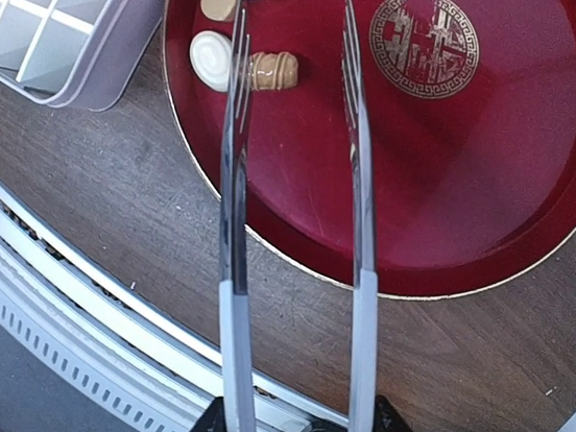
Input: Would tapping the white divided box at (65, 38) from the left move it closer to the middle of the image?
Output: Yes
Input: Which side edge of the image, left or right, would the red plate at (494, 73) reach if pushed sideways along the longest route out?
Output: Left
